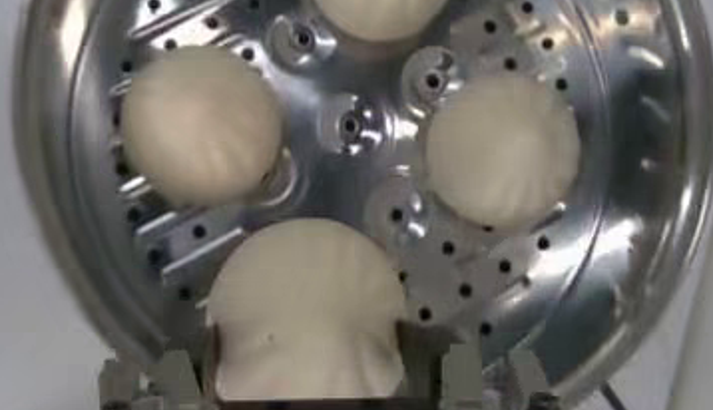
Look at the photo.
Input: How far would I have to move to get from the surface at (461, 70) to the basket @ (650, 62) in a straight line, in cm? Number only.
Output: 8.7
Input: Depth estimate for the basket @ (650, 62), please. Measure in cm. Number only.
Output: 31.9
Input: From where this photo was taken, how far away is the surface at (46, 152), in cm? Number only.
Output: 25.9
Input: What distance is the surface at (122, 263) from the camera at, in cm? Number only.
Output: 30.4
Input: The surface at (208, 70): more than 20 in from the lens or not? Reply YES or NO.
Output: NO
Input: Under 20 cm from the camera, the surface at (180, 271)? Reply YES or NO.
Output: NO
